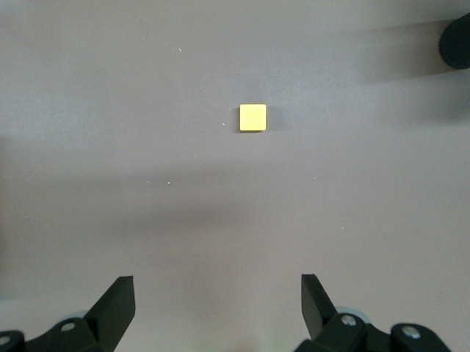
Query: In the eye-in-hand camera, how far vertically is the yellow block at (252,113) from the gripper's approach line? Round it.
Result: up: 14 cm
Query: Tell me how much farther the gripper must advance to line up with the yellow block at (252,113). Round it.
Result: 40 cm
Query: State the lateral offset of the yellow block at (252,113) with respect to the gripper tips. Round it.
Result: right: 4 cm
